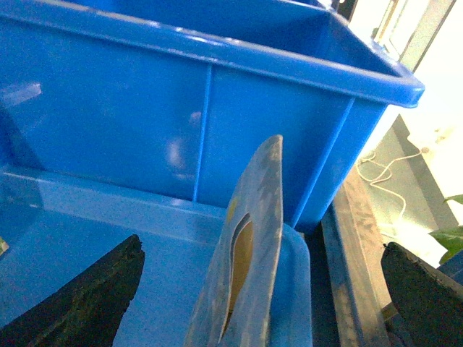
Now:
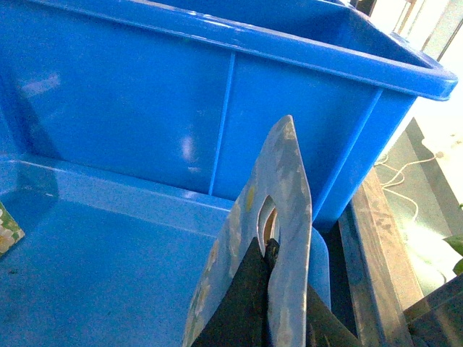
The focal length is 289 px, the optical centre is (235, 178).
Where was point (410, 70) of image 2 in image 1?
[380, 80]
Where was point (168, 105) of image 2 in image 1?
[149, 116]
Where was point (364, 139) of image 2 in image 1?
[341, 145]
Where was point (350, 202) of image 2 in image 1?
[331, 204]
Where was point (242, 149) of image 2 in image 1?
[224, 156]
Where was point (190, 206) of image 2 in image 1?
[176, 213]
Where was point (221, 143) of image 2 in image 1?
[203, 151]
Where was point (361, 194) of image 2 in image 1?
[342, 195]
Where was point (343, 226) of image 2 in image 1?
[325, 227]
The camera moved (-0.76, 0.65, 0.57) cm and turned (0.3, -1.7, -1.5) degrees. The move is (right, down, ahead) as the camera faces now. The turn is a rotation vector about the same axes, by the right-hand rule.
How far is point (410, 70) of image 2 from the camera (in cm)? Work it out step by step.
In image 1: (380, 80)
Lens distortion: small
With the camera's turn undone = (380, 80) rotated by (-0.3, 1.7, 1.5) degrees = (393, 84)
Parallax in x = 393 - 410 = -17 px
Pixels from centre = 393 - 235 = 158 px
Depth = (focal length × move right - pixels from centre × move ahead) / parallax = (289 × (-0.76) - 158 × 0.57) / (-17) = (-219.64 - 90.06) / (-17) = -309.7 / (-17) = 18.2 cm
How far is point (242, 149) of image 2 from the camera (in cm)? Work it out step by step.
In image 1: (224, 156)
Lens distortion: small
With the camera's turn undone = (224, 156) rotated by (-0.3, 1.7, 1.5) degrees = (233, 157)
Parallax in x = 233 - 242 = -9 px, too small to triangulate
Depth ≈ 23.5 cm
